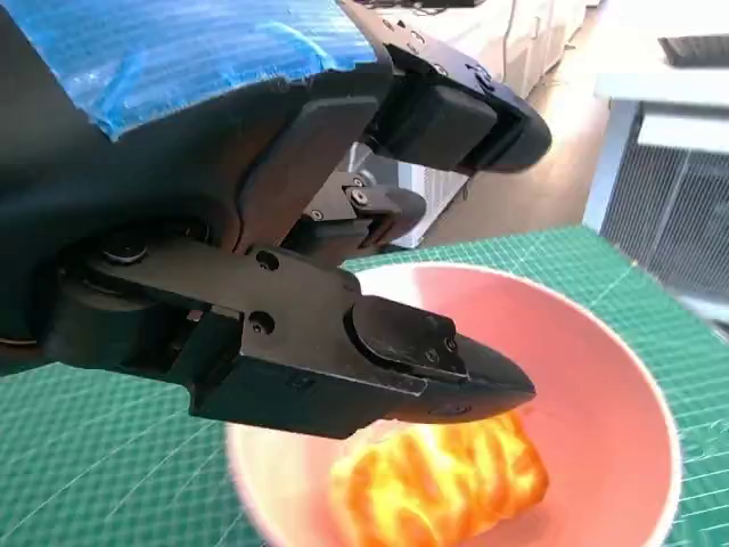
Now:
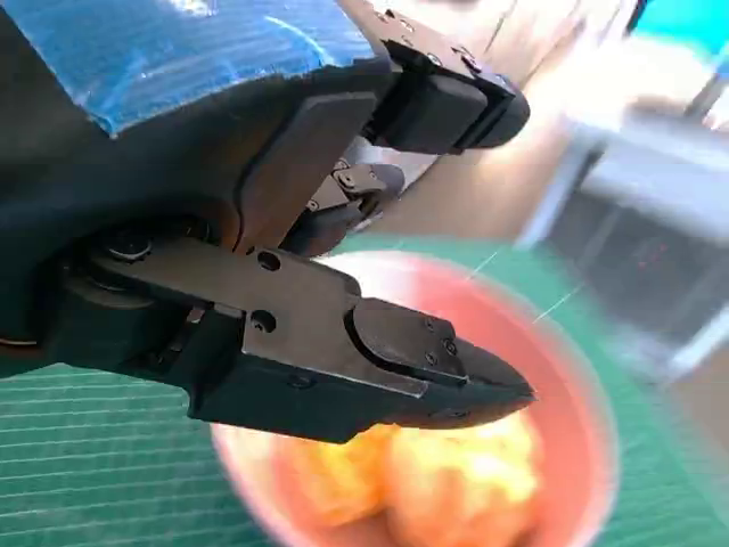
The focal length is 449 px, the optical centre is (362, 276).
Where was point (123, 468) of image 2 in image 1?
[180, 516]
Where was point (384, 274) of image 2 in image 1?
[406, 287]
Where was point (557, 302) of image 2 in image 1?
[611, 286]
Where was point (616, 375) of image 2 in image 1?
[693, 354]
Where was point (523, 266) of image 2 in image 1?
[568, 254]
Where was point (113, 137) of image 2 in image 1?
on the gripper
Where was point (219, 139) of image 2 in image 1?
on the gripper
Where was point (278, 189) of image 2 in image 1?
on the gripper
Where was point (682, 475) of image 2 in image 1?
out of view
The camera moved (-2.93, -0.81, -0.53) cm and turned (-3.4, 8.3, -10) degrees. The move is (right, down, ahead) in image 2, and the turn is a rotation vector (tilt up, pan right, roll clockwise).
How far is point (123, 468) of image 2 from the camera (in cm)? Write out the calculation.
In image 1: (180, 516)
Lens distortion: small
Corrected for the turn = (180, 516) rotated by (3.4, -8.3, 10) degrees = (66, 458)
Disparity in x = 66 - 123 = -57 px
Pixels from centre = 66 - 362 = -296 px
Depth = (focal length × move right - pixels from centre × move ahead) / disparity = (449 × (-2.93) - (-296) × (-0.53)) / (-57) = (-1315.57 - 156.88) / (-57) = -1472.45 / (-57) = 25.8 cm
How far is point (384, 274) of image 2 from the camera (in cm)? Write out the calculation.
In image 1: (406, 287)
Lens distortion: small
Corrected for the turn = (406, 287) rotated by (3.4, -8.3, 10) degrees = (341, 262)
Disparity in x = 341 - 384 = -43 px
Pixels from centre = 341 - 362 = -21 px
Depth = (focal length × move right - pixels from centre × move ahead) / disparity = (449 × (-2.93) - (-21) × (-0.53)) / (-43) = (-1315.57 - 11.13) / (-43) = -1326.7 / (-43) = 30.9 cm
